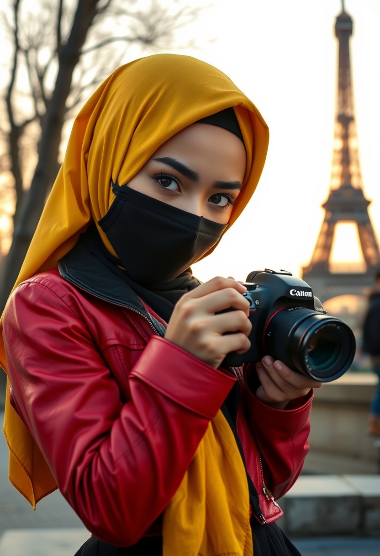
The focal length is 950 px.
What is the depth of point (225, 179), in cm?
101.3
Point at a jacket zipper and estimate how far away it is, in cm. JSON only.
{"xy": [265, 489], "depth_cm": 101.6}
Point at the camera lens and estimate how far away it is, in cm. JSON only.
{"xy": [310, 342], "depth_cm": 96.4}
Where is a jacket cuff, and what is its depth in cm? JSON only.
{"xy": [182, 377], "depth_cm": 87.2}
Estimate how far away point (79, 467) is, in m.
0.858
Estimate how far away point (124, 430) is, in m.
0.864
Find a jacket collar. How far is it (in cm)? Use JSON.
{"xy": [102, 282], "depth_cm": 96.9}
